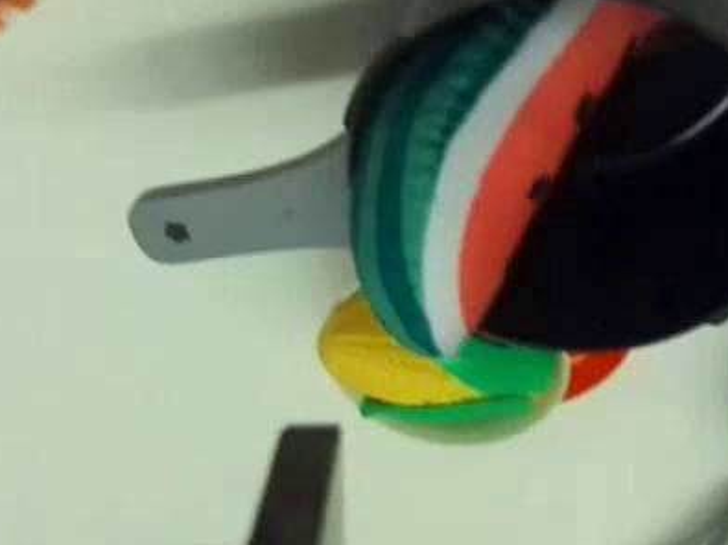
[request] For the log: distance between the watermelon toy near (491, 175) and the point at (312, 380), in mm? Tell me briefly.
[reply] The straight-line distance between the watermelon toy near (491, 175) and the point at (312, 380) is 210 millimeters.
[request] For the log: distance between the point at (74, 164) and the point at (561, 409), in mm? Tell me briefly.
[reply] The straight-line distance between the point at (74, 164) and the point at (561, 409) is 198 millimeters.
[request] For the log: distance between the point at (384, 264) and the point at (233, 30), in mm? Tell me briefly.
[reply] The straight-line distance between the point at (384, 264) and the point at (233, 30) is 121 millimeters.
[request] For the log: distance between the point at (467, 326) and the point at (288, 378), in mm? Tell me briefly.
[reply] The straight-line distance between the point at (467, 326) and the point at (288, 378) is 187 millimeters.
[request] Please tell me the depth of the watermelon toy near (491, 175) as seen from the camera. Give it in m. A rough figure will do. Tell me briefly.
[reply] The camera sees the watermelon toy near (491, 175) at a depth of 0.33 meters.
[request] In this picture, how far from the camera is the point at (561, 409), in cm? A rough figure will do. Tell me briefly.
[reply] Measured from the camera, the point at (561, 409) is 51 centimeters away.
